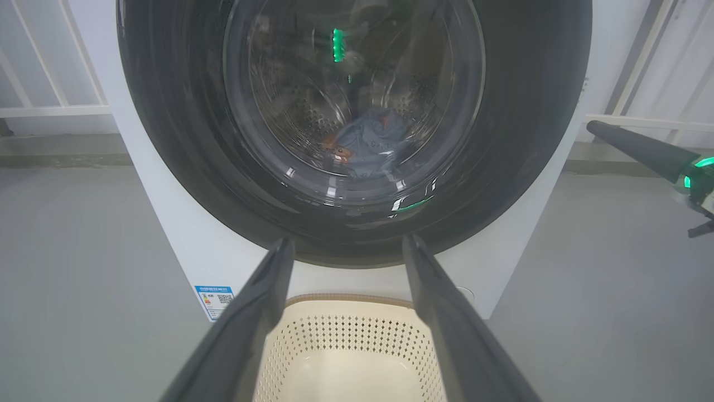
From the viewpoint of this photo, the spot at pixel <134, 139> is 13.2 inches away.
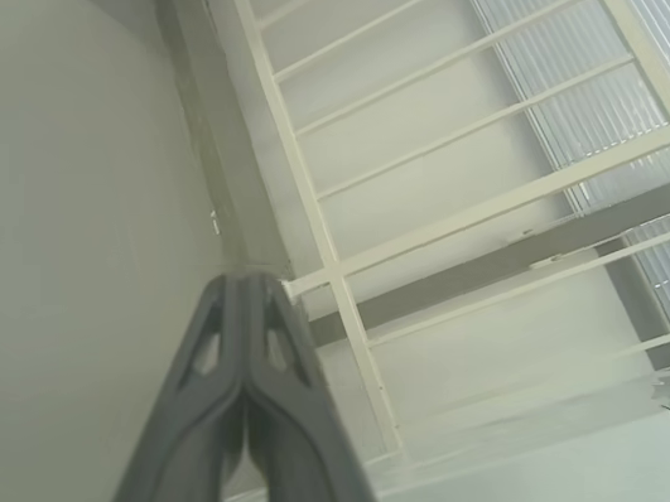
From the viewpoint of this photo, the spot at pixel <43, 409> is 30.6 inches away.
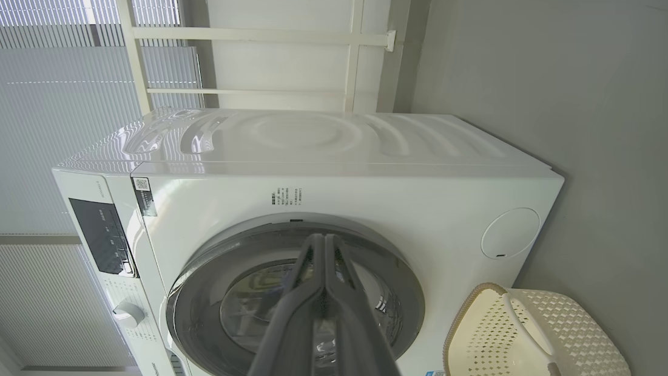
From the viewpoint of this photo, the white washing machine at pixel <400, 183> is 17.9 inches away.
